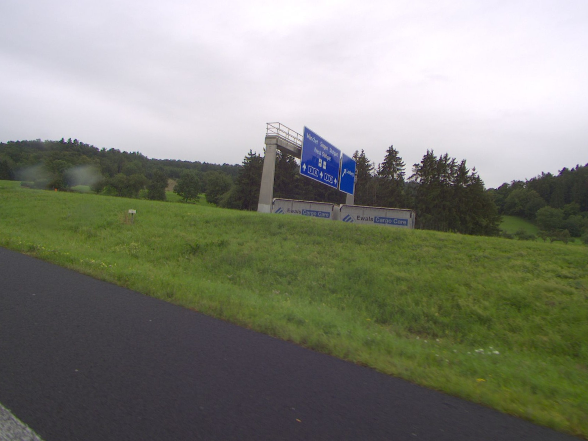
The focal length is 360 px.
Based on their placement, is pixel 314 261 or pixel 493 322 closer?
pixel 493 322

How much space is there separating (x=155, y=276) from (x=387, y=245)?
788 centimetres

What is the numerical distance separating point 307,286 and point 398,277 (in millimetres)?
2373

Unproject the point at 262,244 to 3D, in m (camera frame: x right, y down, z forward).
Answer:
(-1.08, 0.81, 12.72)

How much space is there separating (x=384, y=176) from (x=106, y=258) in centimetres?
7422

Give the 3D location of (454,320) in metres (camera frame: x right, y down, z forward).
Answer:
(3.22, 1.93, 7.16)

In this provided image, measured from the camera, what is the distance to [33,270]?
738cm

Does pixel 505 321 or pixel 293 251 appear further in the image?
pixel 293 251

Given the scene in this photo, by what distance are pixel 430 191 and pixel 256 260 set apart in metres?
72.7

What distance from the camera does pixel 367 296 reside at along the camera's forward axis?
331 inches

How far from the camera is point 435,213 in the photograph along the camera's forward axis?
75638 millimetres

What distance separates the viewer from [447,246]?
1301 centimetres

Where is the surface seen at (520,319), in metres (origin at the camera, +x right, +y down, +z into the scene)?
(4.43, 1.85, 6.94)

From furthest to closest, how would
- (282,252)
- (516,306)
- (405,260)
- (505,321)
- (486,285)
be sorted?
1. (282,252)
2. (405,260)
3. (486,285)
4. (516,306)
5. (505,321)

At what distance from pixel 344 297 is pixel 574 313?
14.8 ft

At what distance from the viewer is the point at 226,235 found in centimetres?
1368

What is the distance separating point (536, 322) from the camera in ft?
22.3

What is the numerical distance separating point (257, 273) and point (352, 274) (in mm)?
2539

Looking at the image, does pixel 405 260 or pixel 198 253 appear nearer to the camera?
pixel 405 260

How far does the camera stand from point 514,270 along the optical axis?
9.94 m

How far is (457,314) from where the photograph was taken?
24.4 feet

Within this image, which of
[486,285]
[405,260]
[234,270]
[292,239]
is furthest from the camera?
[292,239]

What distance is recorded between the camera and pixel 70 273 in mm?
7590
